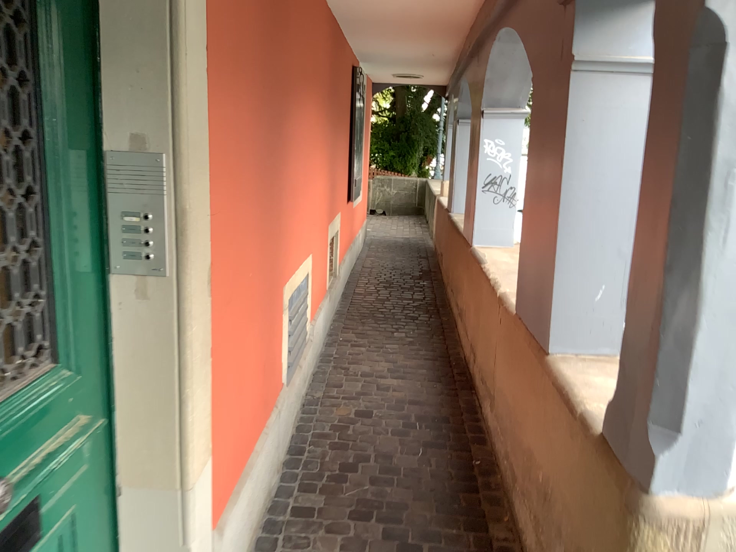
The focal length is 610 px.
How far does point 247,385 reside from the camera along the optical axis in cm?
203

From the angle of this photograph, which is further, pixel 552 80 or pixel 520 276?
pixel 520 276

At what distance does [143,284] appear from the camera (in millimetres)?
1434

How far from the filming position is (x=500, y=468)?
2680 mm

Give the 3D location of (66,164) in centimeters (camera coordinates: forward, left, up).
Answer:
(120, 58, 22)

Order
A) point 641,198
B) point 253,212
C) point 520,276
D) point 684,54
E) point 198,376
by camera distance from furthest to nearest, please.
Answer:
point 520,276, point 253,212, point 198,376, point 641,198, point 684,54

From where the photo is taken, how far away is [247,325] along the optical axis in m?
2.00

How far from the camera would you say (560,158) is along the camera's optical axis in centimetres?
203

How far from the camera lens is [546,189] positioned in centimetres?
212

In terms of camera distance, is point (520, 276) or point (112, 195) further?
point (520, 276)

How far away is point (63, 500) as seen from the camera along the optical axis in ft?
4.08

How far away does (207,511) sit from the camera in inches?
64.8

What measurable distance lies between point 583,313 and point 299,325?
160cm

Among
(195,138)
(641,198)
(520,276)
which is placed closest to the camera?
(641,198)

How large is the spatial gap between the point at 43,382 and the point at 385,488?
5.59 ft

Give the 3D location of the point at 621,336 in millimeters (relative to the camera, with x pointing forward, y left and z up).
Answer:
(2031, -856, -199)

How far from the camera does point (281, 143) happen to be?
2.49 metres

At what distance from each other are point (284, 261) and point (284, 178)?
0.37 m

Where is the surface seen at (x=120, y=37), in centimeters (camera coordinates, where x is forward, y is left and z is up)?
(131, 52, 51)

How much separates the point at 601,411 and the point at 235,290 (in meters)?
1.07

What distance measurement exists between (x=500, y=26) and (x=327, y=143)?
1330 mm

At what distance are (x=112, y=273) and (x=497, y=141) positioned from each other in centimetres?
328

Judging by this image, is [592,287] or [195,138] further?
[592,287]
